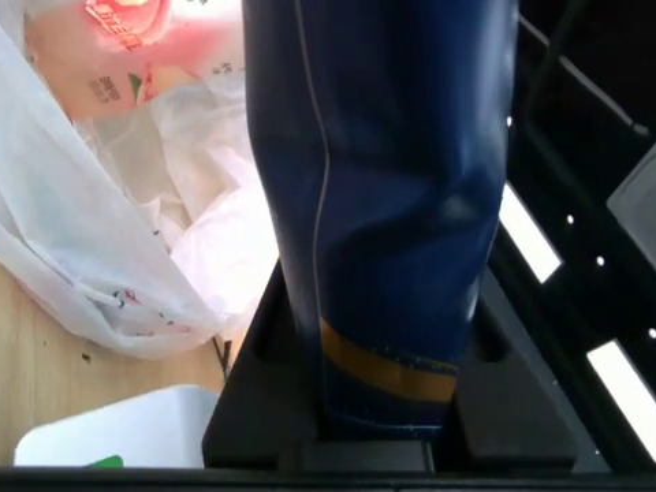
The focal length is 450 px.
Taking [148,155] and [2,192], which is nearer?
[2,192]

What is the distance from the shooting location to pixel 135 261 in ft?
0.640

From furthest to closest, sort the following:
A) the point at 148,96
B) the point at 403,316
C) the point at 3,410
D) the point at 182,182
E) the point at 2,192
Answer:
the point at 182,182
the point at 148,96
the point at 2,192
the point at 3,410
the point at 403,316

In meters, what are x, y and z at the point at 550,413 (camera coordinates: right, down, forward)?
(0.035, 0.026, 0.070)

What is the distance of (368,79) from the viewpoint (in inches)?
1.78

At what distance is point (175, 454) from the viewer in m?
0.124

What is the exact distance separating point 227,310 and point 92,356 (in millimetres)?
105

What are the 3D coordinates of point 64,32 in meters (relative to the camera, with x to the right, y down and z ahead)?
(-0.154, -0.125, 0.262)

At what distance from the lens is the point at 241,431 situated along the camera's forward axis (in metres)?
0.068

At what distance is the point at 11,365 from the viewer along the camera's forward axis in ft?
0.437

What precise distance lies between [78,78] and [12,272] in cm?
17.5

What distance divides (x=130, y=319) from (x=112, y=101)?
16.9cm

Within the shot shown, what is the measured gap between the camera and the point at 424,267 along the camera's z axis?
0.054 meters

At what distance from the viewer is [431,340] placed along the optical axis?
2.38 inches

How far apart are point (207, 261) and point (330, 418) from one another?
0.258m

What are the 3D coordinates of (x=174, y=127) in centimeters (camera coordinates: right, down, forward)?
(-13.0, -10.1, 38.1)

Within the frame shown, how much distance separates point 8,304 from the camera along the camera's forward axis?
0.463 feet

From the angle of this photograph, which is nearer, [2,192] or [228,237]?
[2,192]

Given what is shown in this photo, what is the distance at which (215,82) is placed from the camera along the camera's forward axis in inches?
15.50

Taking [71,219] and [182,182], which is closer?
[71,219]

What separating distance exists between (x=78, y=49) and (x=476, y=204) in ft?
0.965

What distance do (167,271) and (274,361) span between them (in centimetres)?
14.9

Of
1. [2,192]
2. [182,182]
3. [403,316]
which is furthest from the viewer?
[182,182]
